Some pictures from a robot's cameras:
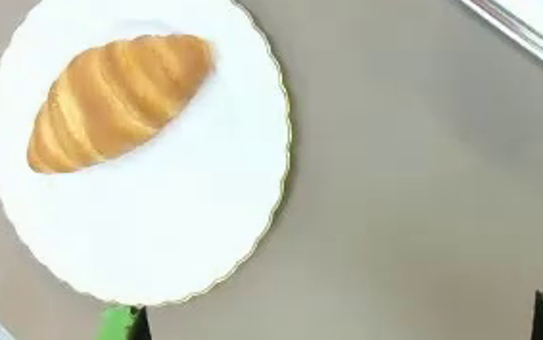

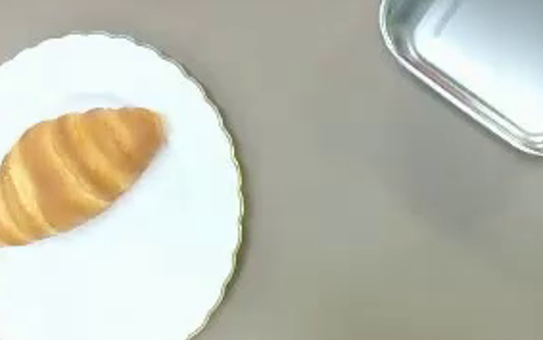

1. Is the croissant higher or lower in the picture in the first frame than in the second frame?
higher
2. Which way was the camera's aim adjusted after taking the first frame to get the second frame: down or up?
up
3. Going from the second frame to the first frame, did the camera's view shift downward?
yes
